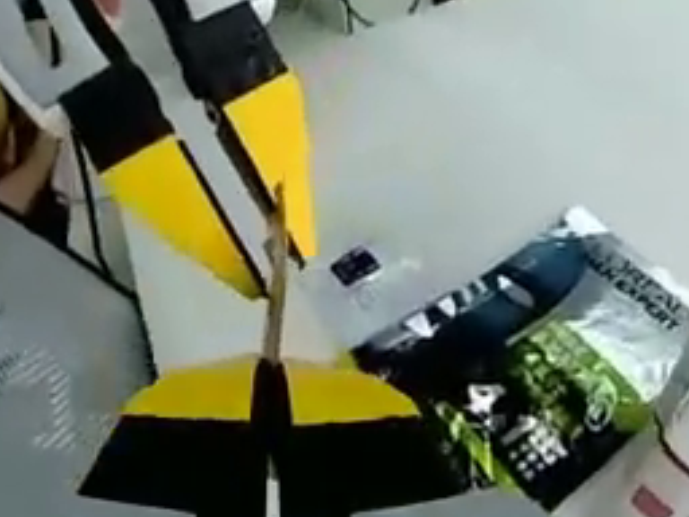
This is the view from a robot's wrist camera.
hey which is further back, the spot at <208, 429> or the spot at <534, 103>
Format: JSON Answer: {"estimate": "spot at <534, 103>"}
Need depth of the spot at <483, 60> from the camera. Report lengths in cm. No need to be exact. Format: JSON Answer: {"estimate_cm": 43}
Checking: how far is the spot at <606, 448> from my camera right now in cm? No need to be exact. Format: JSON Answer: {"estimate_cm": 21}
